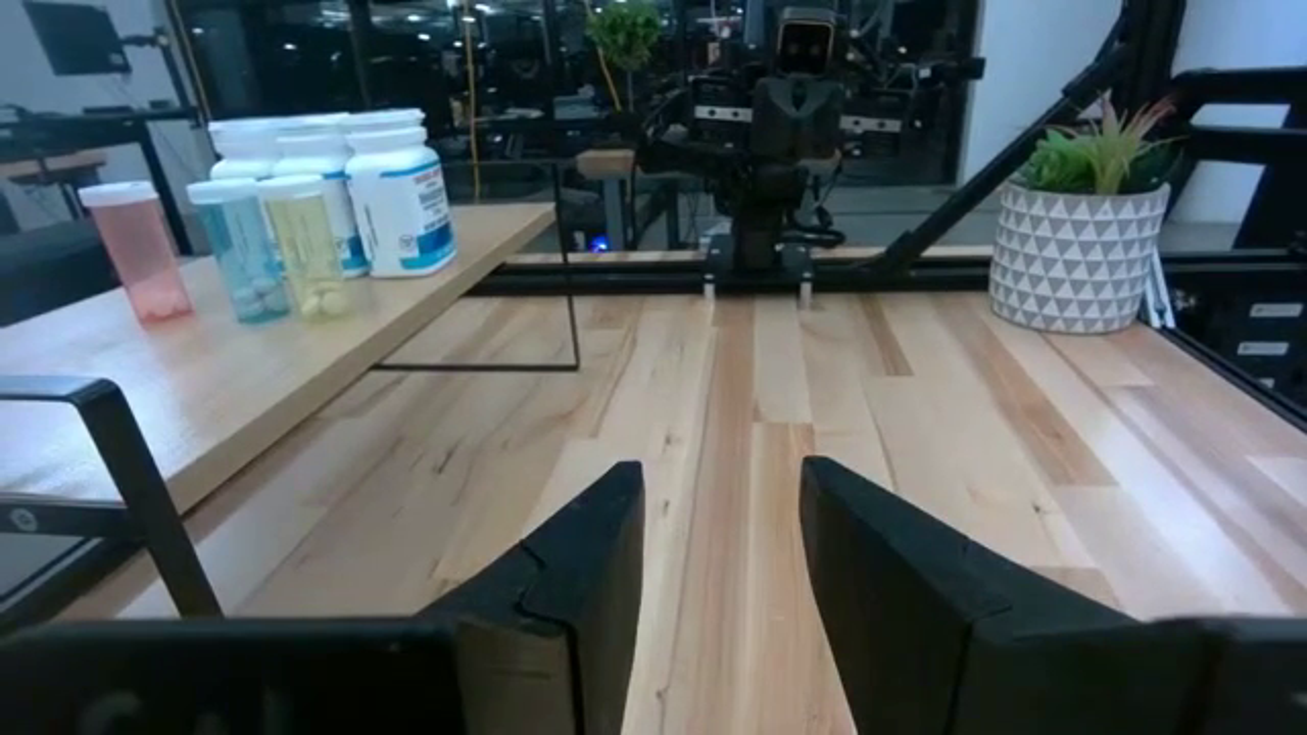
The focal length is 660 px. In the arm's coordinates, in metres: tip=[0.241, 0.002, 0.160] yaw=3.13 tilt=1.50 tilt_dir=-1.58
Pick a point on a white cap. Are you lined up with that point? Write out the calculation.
White cap: pixel (107, 194)
Spot straight below the gripper: below the picture
Offset right in the picture: about -0.250 m
Offset up in the picture: about 0.199 m
Picture right, in the arm's axes = (cos(yaw), sin(yaw)) = (cos(3.13), sin(3.13)) = (-1.000, 0.012)
Picture up, in the arm's axes = (-sin(yaw), cos(yaw)) = (-0.012, -1.000)
Move = offset right * picture right + offset up * picture up = -0.250 * (-1.000, 0.012) + 0.199 * (-0.012, -1.000) = (0.248, -0.202) m
New position = tip + move = (0.241, 0.002) + (0.248, -0.202) = (0.489, -0.200) m
Length of the move = sqrt(0.248^2 + (-0.202)^2) = 0.320 m
Lined up (within 0.02 m)? 0.320 >= 0.02, so no
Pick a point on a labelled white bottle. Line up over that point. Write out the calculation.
Labelled white bottle: pixel (315, 154)
Spot straight below the gripper: below the picture
Offset right in the picture: about -0.189 m
Offset up in the picture: about 0.268 m
Picture right, in the arm's axes = (cos(yaw), sin(yaw)) = (cos(3.13), sin(3.13)) = (-1.000, 0.012)
Picture up, in the arm's axes = (-sin(yaw), cos(yaw)) = (-0.012, -1.000)
Move = offset right * picture right + offset up * picture up = -0.189 * (-1.000, 0.012) + 0.268 * (-0.012, -1.000) = (0.186, -0.270) m
New position = tip + move = (0.241, 0.002) + (0.186, -0.270) = (0.427, -0.268) m
Length of the move = sqrt(0.186^2 + (-0.270)^2) = 0.328 m
Lined up already (within 0.02 m)? 0.328 >= 0.02, so no
